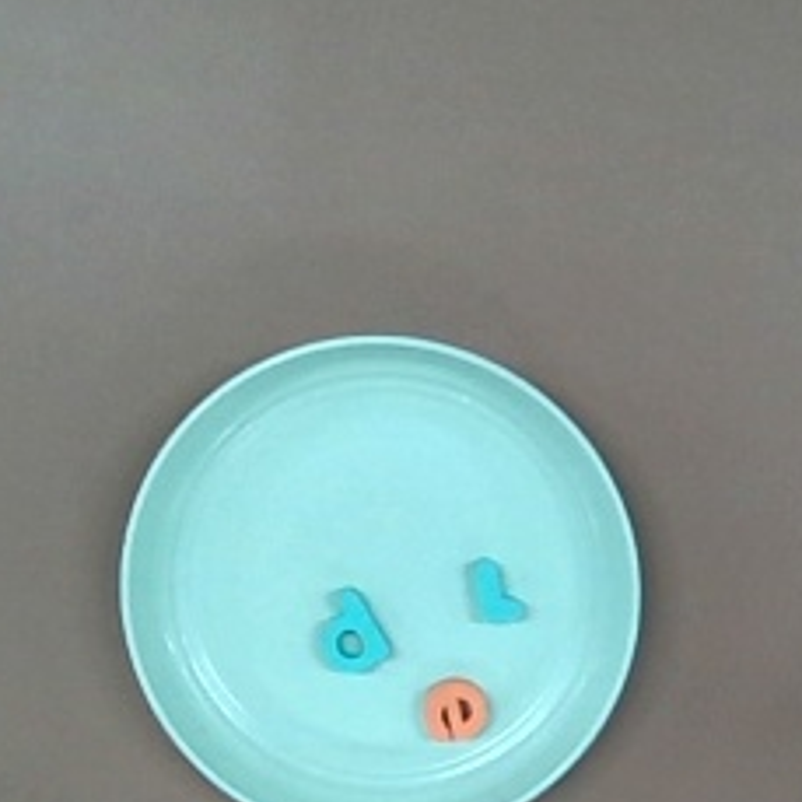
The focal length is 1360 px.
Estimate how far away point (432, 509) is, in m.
0.532
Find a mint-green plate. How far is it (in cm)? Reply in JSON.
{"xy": [351, 464], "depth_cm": 52.8}
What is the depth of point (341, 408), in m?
0.522
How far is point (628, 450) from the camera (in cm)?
53.4
